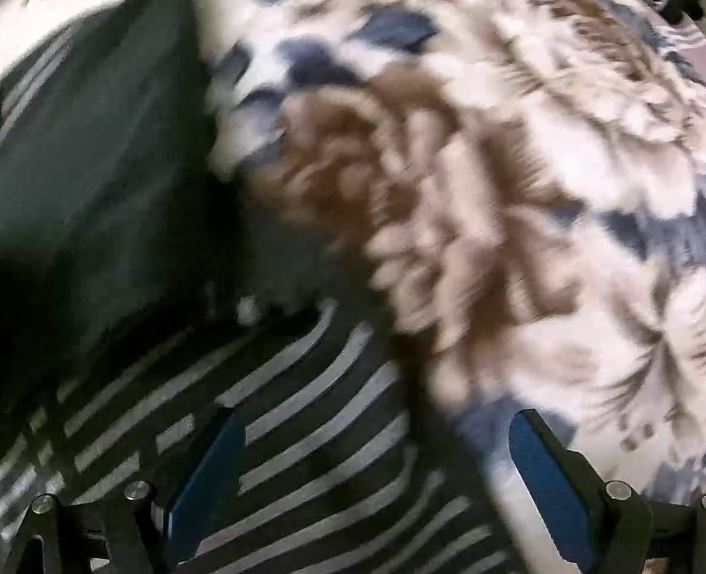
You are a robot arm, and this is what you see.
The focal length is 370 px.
Quick one: depth of the point at (632, 366)? Reply in plain English. Answer: Depth: 10.1 centimeters.
What depth would a depth sensor at the camera report for the point at (405, 204)? Reply in plain English. Answer: Roughly 11.6 centimeters.
Please estimate how far the point at (632, 366) lies from the point at (663, 166). Reply in plain English. Answer: About 8.4 centimeters.
